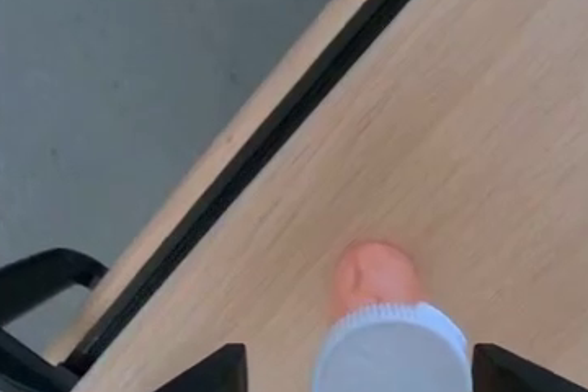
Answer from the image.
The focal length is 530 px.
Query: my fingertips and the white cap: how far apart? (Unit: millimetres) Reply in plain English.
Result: It measures 26 millimetres.
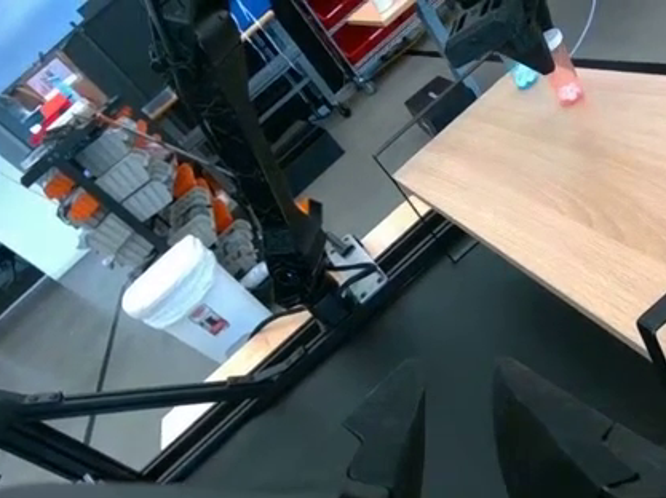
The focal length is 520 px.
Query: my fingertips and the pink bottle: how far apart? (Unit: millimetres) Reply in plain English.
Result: It measures 424 millimetres.
